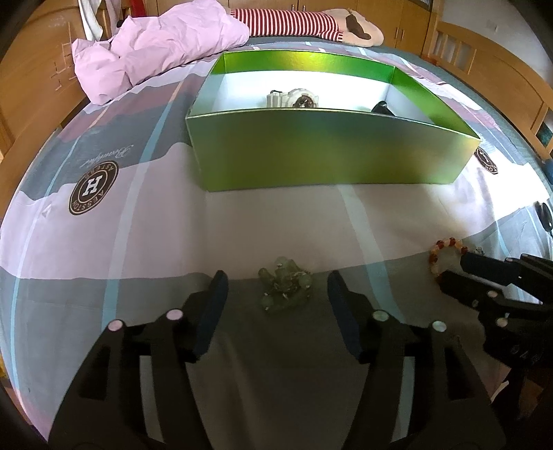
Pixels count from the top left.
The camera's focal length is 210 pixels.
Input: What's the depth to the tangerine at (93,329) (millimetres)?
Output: I can't see the tangerine here.
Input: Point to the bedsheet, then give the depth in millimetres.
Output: (103,242), 143 mm
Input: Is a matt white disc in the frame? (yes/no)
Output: no
